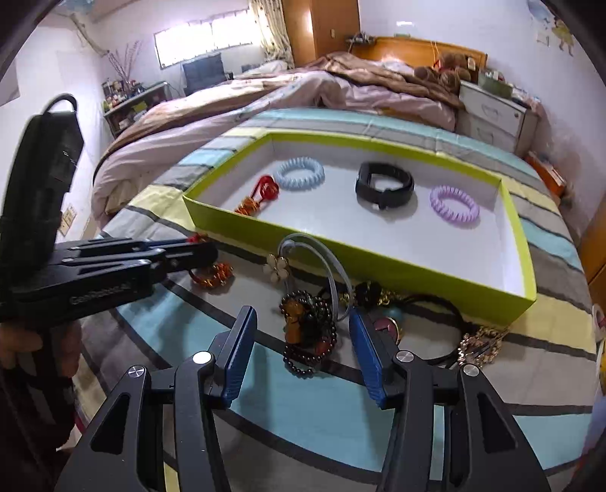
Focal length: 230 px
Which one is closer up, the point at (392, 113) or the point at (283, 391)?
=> the point at (283, 391)
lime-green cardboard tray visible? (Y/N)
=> Y
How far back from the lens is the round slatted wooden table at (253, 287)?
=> The camera can't see the round slatted wooden table from here.
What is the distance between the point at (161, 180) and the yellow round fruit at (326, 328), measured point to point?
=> I don't see any yellow round fruit in this image.
